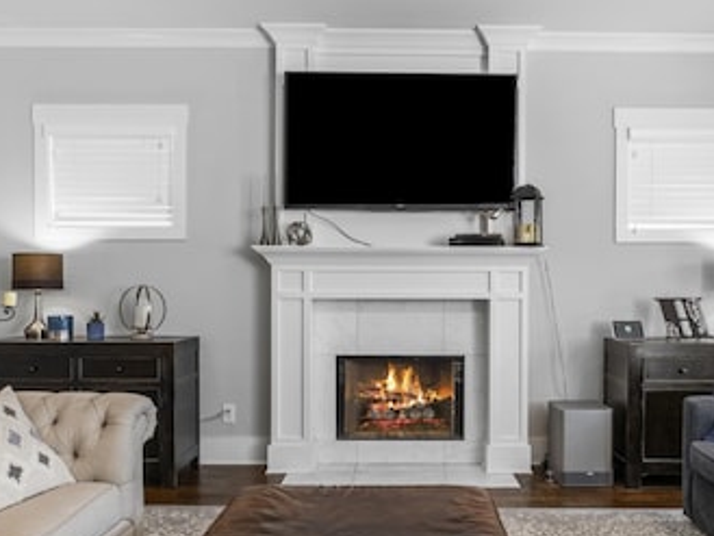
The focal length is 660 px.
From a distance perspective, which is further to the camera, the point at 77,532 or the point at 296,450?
the point at 296,450

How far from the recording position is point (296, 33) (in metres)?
4.35

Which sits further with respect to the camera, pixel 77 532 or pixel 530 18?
pixel 530 18

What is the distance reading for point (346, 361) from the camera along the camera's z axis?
447 centimetres

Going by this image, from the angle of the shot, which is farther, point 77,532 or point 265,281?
point 265,281

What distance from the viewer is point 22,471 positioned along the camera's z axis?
233 centimetres

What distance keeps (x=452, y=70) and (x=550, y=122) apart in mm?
739

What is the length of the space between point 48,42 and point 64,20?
28 centimetres

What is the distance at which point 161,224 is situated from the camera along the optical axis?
4557mm

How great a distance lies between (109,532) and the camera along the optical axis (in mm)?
2413

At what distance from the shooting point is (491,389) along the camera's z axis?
4198 millimetres

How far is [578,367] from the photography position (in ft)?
14.2

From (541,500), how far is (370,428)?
1288 mm

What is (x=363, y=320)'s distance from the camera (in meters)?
4.41

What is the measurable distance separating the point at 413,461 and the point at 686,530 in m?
1.76

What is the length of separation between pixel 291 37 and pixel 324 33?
0.70ft

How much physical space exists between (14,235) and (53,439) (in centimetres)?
247

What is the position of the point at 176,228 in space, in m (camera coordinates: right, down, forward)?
(-1.18, -0.26, 4.53)

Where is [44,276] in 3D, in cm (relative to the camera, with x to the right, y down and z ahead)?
(-192, 6, 428)

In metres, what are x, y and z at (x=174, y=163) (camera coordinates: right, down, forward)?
(-1.19, -0.69, 4.54)

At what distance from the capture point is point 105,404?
2706 millimetres
